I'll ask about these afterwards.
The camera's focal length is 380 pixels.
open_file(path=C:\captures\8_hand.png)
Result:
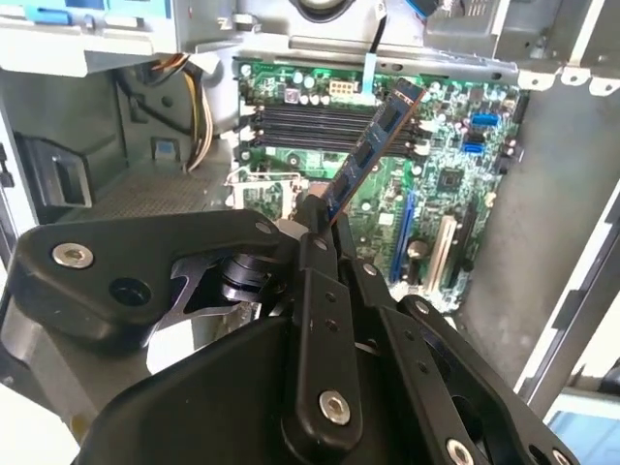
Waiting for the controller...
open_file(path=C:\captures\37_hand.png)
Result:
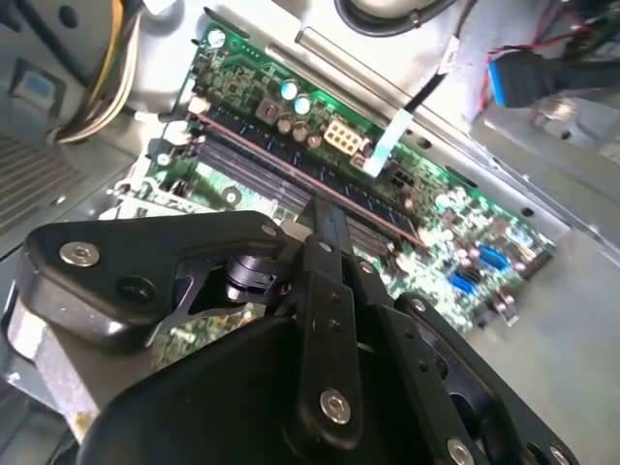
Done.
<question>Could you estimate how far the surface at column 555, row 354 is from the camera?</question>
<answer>About 8.5 inches.</answer>
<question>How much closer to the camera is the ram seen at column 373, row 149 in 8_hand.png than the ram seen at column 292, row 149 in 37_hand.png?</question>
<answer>2.5 inches.</answer>
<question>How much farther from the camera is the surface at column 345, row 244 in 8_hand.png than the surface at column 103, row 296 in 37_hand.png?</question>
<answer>2.9 inches.</answer>
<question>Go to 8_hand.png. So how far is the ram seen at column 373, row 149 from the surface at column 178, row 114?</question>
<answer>About 10.1 inches.</answer>
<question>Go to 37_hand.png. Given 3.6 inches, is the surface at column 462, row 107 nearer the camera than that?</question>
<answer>No.</answer>
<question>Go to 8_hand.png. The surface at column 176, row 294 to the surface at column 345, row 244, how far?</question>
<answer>About 2.6 inches.</answer>
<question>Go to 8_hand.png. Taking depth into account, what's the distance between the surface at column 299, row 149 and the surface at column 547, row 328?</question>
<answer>About 9.2 inches.</answer>
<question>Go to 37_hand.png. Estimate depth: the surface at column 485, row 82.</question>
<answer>About 8.2 inches.</answer>
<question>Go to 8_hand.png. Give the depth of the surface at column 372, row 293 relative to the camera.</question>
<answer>About 4.3 inches.</answer>
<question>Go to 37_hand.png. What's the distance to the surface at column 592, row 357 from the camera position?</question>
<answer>About 7.8 inches.</answer>
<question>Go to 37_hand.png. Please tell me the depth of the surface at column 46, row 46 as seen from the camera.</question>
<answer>About 7.9 inches.</answer>
